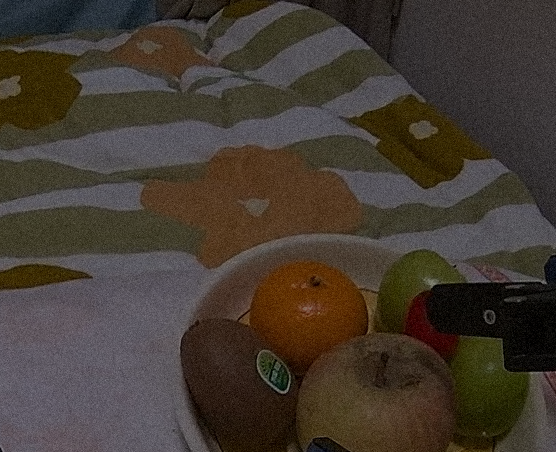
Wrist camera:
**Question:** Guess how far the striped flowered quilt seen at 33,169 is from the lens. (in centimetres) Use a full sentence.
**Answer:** The range from the camera to the striped flowered quilt seen at 33,169 is 69.3 cm.

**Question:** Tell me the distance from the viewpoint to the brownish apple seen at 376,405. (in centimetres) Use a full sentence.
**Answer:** The brownish apple seen at 376,405 lies at roughly 20.2 cm from the camera.

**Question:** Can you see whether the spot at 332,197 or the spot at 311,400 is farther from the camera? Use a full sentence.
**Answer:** Comparing the spot at 311,400 and the spot at 332,197, the more distant object is the spot at 332,197.

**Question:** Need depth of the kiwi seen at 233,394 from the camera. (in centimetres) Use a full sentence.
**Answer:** Measured from the camera, the kiwi seen at 233,394 is 22.3 cm away.

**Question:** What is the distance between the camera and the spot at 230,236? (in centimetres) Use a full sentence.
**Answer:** From the viewpoint of this photo, the spot at 230,236 is 65.0 cm away.

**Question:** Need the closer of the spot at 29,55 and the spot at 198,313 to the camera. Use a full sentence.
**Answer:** Between the spot at 29,55 and the spot at 198,313, the lens is nearest to the spot at 198,313.

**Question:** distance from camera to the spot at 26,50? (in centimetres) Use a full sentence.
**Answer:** The spot at 26,50 is at a depth of 87.6 cm.

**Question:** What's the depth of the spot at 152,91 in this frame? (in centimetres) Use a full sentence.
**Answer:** The spot at 152,91 lies at roughly 80.3 cm from the camera.

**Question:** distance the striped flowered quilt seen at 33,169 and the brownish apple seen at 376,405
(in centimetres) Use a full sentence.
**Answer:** A straight line from the striped flowered quilt seen at 33,169 to the brownish apple seen at 376,405 would be 63.4 cm long.

